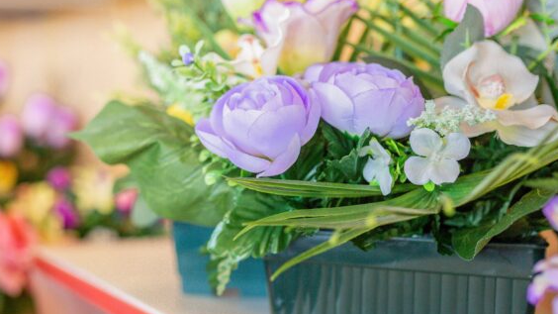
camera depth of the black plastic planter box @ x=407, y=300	85.8 centimetres
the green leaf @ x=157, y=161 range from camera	91.5 centimetres
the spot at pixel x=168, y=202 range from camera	90.9 centimetres
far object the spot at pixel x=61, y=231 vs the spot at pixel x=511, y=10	the spot at pixel x=61, y=231
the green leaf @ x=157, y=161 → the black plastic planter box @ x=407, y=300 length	19.6 centimetres
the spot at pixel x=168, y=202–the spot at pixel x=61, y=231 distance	61.8 centimetres
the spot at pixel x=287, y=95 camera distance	80.2 centimetres
